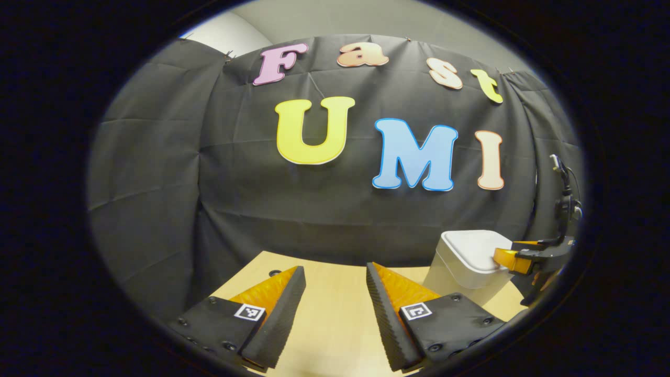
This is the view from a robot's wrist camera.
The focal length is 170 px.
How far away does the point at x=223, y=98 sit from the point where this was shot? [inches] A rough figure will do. 29 in
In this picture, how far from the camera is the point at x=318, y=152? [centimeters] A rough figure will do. 71 cm
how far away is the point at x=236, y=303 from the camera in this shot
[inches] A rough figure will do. 3 in
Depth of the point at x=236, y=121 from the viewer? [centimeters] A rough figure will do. 75 cm
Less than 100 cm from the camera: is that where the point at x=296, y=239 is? Yep
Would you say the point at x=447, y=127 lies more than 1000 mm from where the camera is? Nope
